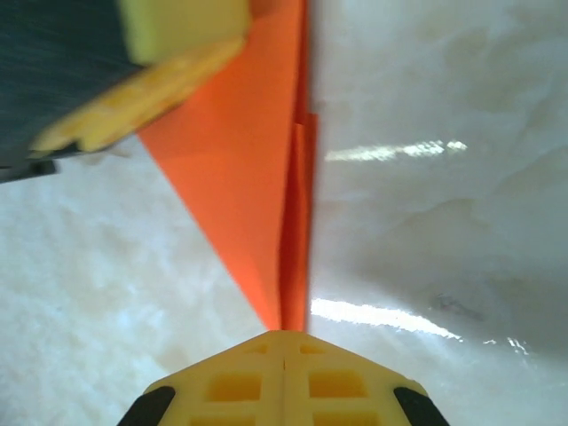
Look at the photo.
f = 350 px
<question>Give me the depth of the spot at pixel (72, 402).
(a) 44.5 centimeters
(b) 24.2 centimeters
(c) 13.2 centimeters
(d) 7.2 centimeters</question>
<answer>b</answer>
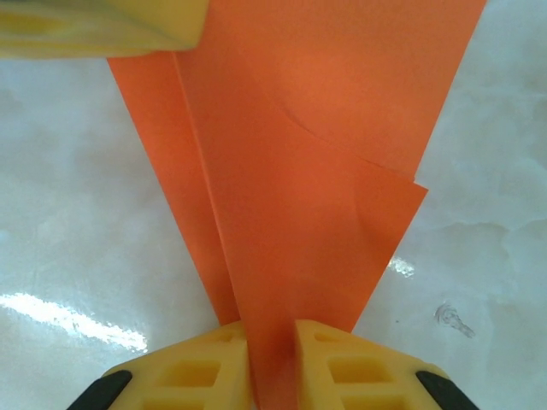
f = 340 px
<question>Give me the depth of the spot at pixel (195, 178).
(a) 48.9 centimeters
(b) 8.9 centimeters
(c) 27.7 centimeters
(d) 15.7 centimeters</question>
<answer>b</answer>
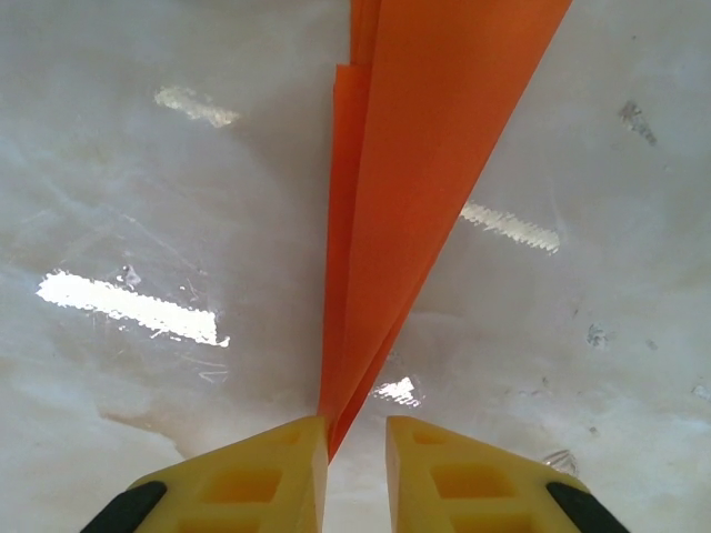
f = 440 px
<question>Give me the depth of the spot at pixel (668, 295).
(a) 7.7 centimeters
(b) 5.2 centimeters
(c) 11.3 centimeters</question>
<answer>c</answer>
